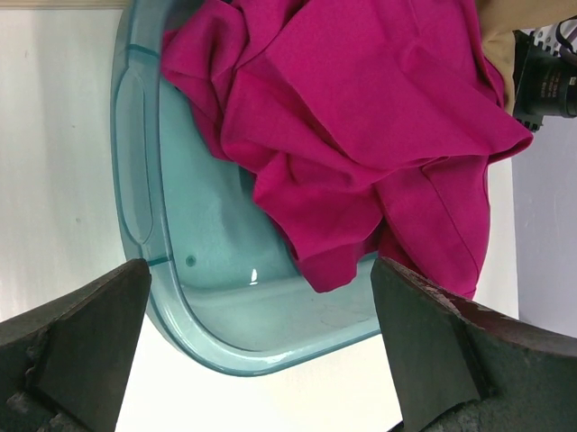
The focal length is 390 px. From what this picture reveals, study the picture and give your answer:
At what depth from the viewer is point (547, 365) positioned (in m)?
0.060

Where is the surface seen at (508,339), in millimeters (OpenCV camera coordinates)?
(40, 23, 73)

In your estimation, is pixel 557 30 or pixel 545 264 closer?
pixel 557 30

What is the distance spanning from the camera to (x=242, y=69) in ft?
0.809

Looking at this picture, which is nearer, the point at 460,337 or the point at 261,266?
the point at 460,337

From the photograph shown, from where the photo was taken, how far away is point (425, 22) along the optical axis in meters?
0.306

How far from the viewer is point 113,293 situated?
4.28 inches

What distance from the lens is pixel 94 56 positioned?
0.784ft

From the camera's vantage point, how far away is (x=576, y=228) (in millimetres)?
675

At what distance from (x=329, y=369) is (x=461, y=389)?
31.6 cm

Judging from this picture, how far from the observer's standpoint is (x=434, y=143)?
30.5 centimetres

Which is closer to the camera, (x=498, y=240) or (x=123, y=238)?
(x=123, y=238)

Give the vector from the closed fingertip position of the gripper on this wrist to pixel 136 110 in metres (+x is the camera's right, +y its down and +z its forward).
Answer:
(-0.060, -0.069, 0.029)

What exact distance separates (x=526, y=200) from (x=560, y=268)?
0.130 metres

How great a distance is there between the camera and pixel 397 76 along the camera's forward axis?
0.980 ft

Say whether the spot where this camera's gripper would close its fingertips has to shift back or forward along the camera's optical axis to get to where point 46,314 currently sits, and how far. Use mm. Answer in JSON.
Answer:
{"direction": "back", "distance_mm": 62}

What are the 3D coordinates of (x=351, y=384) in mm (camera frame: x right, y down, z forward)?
(63, 173, 400)

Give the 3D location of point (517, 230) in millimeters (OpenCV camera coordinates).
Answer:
(421, 27, 742)

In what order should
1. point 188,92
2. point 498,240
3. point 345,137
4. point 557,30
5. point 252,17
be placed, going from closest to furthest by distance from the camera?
point 252,17 < point 188,92 < point 345,137 < point 557,30 < point 498,240

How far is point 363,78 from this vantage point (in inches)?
11.31

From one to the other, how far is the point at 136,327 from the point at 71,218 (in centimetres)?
13.5

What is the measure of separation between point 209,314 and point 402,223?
0.176 meters

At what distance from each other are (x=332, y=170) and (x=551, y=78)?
0.251m

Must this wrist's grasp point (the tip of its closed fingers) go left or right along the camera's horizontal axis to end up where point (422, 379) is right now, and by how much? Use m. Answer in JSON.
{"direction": "right", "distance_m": 0.046}

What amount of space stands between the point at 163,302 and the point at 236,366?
58 mm

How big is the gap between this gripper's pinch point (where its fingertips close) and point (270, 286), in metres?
0.177

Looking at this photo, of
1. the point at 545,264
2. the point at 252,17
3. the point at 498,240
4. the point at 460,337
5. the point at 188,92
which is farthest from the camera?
the point at 545,264
